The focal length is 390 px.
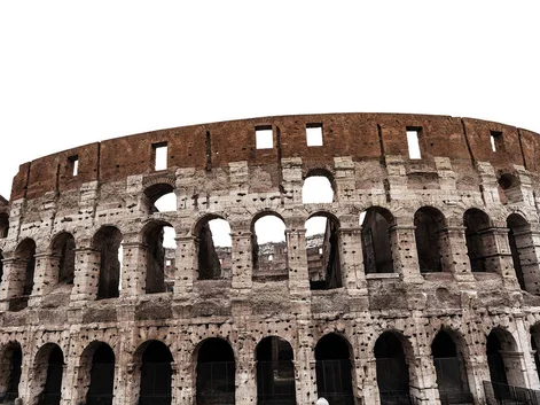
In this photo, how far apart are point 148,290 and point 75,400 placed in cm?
416

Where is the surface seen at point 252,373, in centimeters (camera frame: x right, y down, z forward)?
(-53, 518, 1205)

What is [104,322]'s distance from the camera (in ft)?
43.6

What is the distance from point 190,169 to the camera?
14.3 meters

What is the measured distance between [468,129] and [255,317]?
10.6 meters

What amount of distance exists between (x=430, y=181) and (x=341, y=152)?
3.33 m

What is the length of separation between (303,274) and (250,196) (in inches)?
126

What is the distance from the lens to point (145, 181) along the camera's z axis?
47.8ft

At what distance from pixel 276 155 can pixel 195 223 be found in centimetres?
375

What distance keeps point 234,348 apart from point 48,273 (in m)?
7.96

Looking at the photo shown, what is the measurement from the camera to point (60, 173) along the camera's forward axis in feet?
52.3

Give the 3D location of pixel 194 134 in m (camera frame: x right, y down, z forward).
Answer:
(-2.86, -2.56, 14.78)

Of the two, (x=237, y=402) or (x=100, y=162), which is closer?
(x=237, y=402)

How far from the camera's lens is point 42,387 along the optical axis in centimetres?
1396

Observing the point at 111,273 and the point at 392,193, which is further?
the point at 111,273

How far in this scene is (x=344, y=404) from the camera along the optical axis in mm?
12221

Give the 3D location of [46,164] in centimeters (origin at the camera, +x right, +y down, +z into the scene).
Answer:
(-948, -161, 1647)

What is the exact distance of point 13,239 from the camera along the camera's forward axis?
628 inches

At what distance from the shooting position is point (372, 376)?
39.0ft

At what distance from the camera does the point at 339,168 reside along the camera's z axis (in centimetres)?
1391
